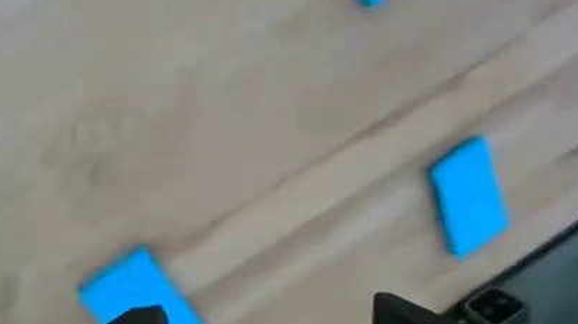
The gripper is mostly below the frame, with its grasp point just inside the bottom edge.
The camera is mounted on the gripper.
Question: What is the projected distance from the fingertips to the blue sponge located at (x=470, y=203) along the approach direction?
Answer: ~0.323 metres

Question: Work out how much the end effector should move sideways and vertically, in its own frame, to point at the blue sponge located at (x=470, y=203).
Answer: 0.224 metres right and 0.070 metres down

